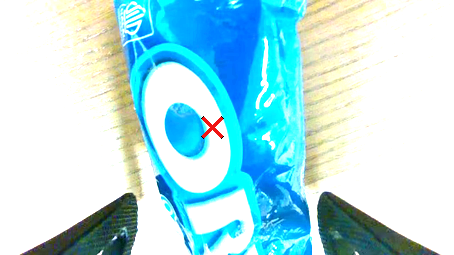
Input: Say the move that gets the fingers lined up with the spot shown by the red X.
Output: Left 0.002m, then up 0.051m
